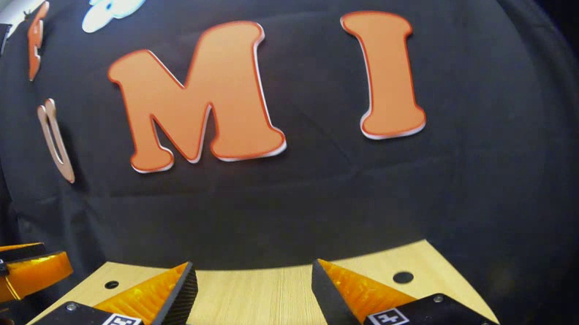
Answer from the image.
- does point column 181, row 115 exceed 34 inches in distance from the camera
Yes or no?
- No
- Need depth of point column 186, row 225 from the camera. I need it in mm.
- Around 554 millimetres
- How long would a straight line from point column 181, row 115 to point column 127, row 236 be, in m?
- Around 0.491 metres
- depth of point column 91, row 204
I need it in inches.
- Around 21.1 inches
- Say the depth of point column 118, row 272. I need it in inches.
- Around 24.5 inches
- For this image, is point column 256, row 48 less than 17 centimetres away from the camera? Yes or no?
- No
